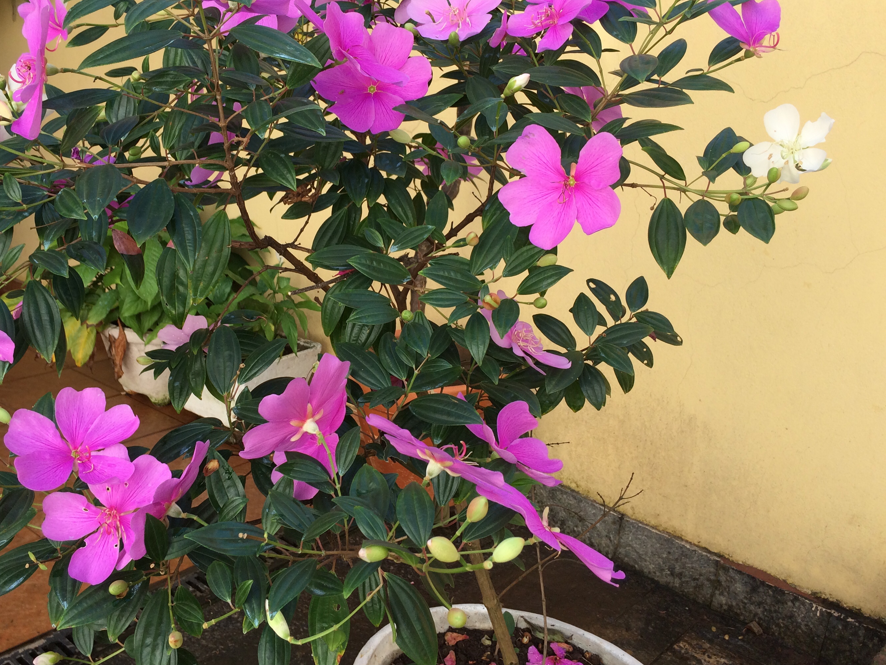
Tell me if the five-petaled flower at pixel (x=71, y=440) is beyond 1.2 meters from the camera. No
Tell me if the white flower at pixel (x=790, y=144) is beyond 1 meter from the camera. No
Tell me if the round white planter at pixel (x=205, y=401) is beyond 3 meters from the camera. No
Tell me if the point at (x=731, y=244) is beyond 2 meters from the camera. No
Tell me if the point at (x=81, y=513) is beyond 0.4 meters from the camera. Yes
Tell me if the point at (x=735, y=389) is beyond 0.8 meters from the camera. Yes
